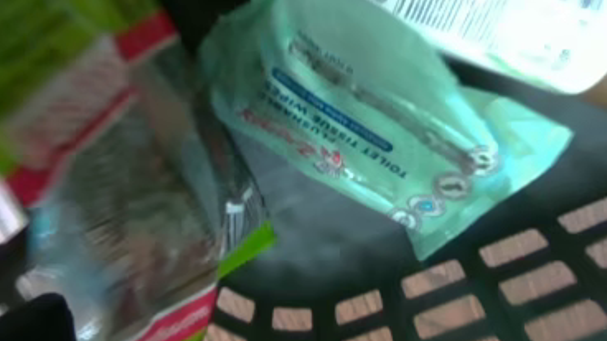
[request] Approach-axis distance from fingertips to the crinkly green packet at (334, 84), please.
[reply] Something like 10.3 cm.
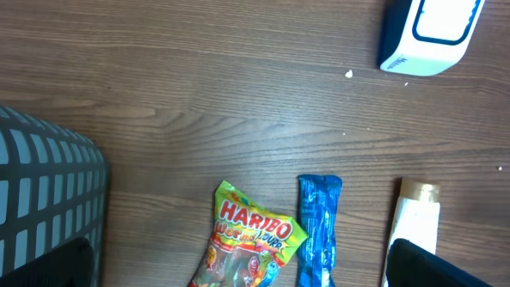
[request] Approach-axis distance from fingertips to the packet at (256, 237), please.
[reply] Something like 21.7 cm.
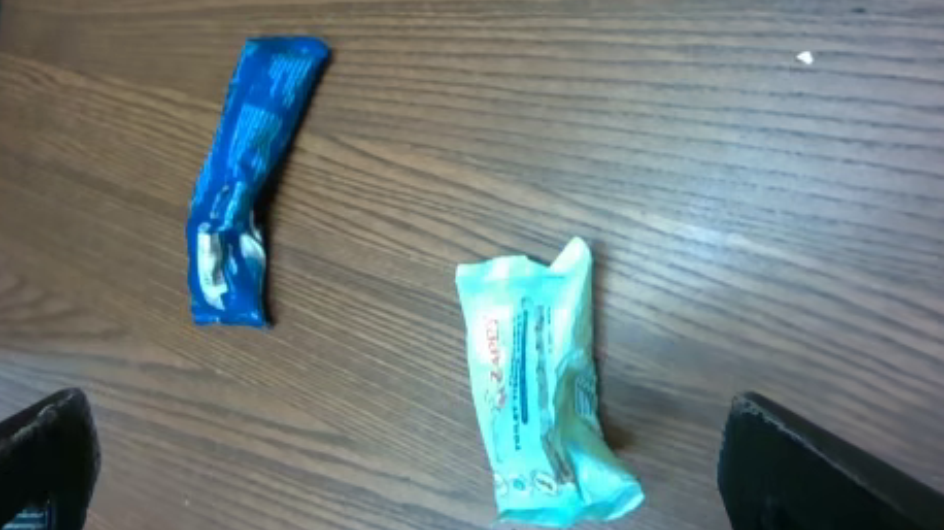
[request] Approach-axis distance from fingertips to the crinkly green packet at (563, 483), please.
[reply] Something like 13.0 cm.
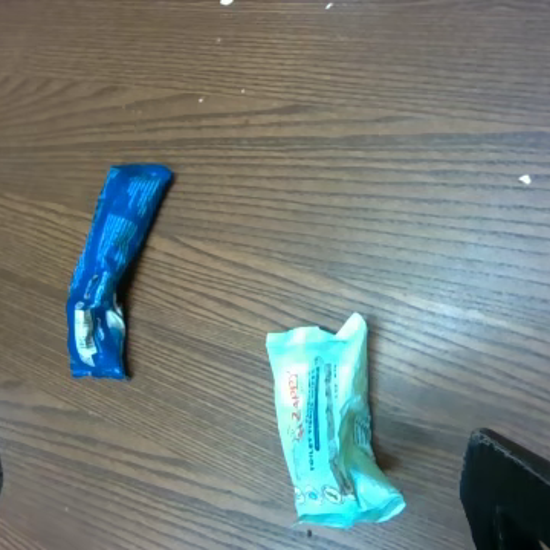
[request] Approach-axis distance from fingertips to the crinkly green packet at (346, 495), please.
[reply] Something like 13.3 cm.
